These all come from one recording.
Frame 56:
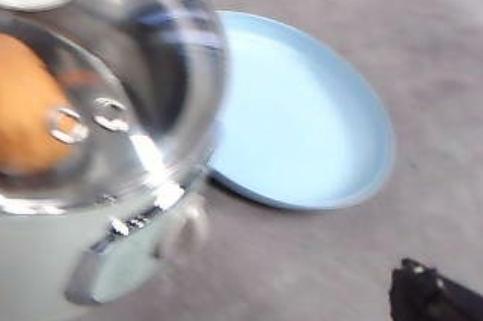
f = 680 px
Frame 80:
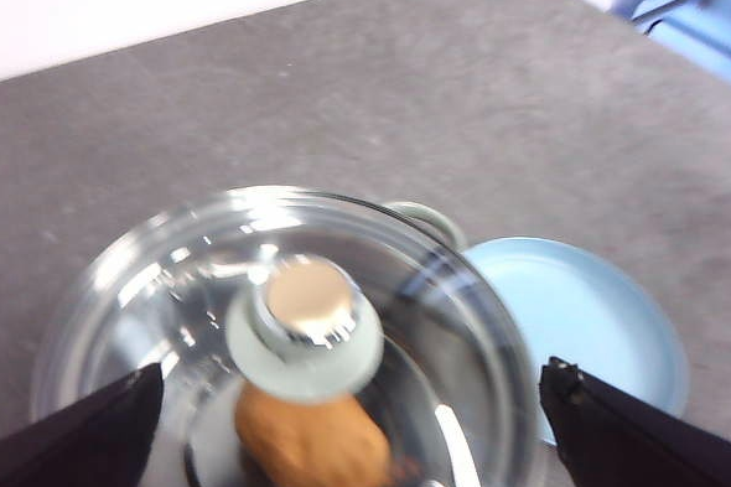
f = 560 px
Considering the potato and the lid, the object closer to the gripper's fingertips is the potato.
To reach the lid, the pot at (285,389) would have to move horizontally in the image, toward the left.
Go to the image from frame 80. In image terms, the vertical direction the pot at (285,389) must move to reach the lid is up.
